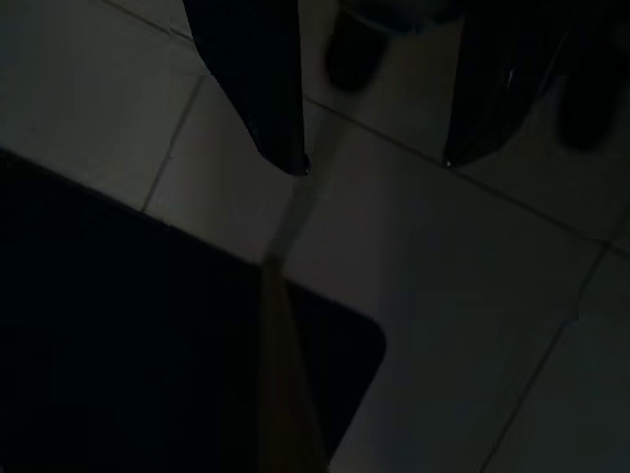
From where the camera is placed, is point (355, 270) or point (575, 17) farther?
point (355, 270)

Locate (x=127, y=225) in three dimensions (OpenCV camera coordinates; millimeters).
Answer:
(-259, -15, 708)

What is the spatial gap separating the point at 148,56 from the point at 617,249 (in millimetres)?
689

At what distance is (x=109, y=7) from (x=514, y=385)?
76.5 centimetres

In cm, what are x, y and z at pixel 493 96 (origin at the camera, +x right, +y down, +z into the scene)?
(2.9, -2.3, 8.2)

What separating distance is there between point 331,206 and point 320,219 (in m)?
0.024

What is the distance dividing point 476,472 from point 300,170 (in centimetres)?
80.0

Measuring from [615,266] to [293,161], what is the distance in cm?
73.1

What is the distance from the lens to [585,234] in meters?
0.683

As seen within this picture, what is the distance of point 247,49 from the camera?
7.4 cm

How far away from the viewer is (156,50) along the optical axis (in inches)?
26.34

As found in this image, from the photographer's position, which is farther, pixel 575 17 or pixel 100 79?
pixel 100 79

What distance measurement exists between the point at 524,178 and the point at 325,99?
288 mm

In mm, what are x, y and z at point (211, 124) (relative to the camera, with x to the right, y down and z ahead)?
(-139, -150, 683)

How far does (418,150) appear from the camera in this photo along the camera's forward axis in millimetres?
673

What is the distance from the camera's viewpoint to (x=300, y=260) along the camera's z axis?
2.319ft

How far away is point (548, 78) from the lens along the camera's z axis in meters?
0.081

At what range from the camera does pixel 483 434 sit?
75.2cm

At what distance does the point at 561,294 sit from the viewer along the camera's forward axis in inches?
27.61

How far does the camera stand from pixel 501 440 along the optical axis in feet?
2.470

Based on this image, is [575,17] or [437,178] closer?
[575,17]
